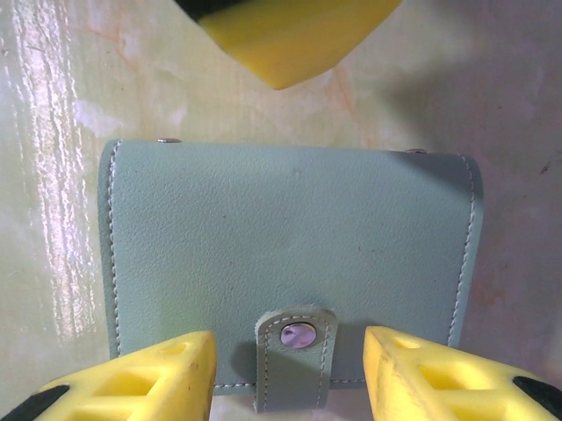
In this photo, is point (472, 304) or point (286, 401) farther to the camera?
point (472, 304)

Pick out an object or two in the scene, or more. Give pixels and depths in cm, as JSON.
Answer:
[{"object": "table", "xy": [53, 88], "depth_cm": 9.8}]

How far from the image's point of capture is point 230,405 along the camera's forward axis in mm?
124

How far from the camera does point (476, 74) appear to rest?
0.363ft

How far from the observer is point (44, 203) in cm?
10.4

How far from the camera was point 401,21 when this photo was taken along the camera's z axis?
0.345 ft

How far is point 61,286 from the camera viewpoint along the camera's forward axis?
0.109 metres

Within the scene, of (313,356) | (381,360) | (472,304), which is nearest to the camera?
(381,360)

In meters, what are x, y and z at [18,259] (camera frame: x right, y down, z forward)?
(-0.084, 0.015, 0.106)

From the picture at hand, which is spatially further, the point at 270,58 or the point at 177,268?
the point at 177,268

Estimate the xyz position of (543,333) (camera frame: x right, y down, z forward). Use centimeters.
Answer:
(10.1, 4.8, 13.2)

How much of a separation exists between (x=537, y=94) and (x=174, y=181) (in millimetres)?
121

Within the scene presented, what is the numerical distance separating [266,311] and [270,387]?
0.083 ft

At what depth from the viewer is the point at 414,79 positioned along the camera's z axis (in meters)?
0.109

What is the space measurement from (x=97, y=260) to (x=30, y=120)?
4.6 centimetres

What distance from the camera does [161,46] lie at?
3.91 inches

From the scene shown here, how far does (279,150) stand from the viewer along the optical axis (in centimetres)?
9.2

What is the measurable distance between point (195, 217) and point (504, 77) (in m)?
0.109
